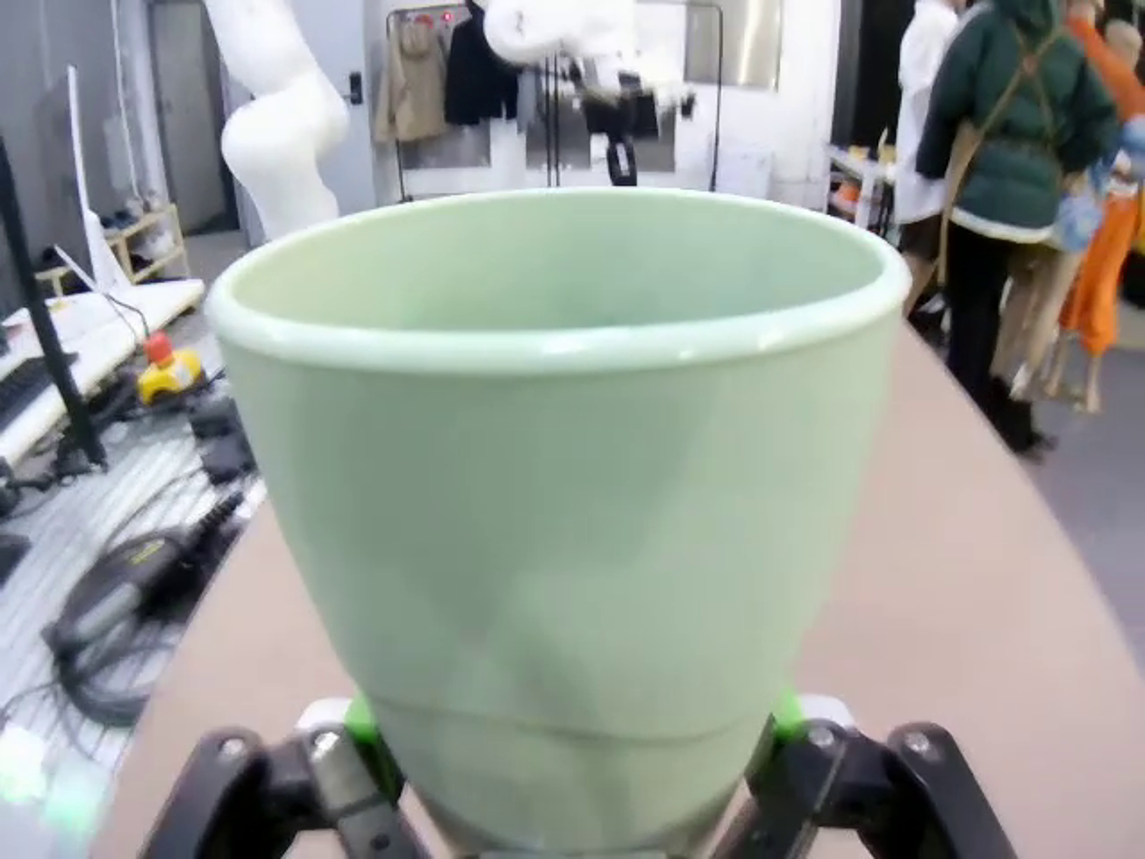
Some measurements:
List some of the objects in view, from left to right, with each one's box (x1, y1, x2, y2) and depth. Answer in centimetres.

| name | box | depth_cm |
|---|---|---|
| black keyboard | [0, 353, 77, 431] | 75.4 |
| wooden shelf | [36, 267, 73, 297] | 205.4 |
| wooden shelf | [106, 204, 188, 285] | 242.5 |
| beige jacket | [374, 21, 447, 143] | 335.3 |
| metal clothes rack | [386, 0, 725, 202] | 378.0 |
| black jacket | [445, 2, 519, 125] | 345.4 |

